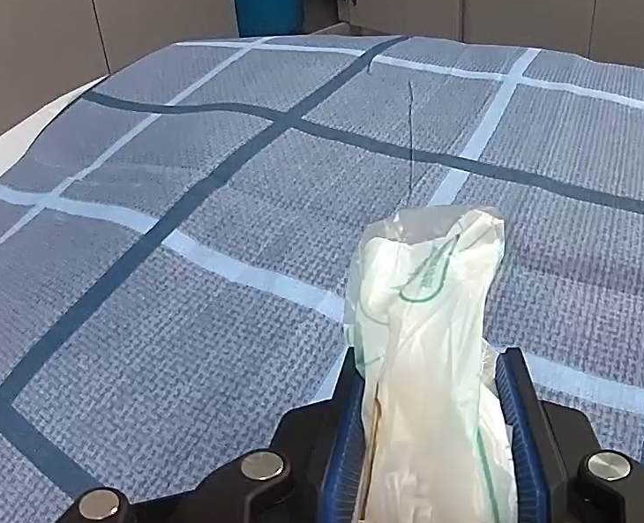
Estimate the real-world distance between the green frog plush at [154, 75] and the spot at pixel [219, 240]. I can't tell, because I don't see any green frog plush.
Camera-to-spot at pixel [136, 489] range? Approximately 15 cm.
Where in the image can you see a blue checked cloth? [164, 268]
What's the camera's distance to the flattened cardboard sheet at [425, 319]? I can't tell, because I don't see any flattened cardboard sheet.
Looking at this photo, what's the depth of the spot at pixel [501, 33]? Approximately 130 cm.
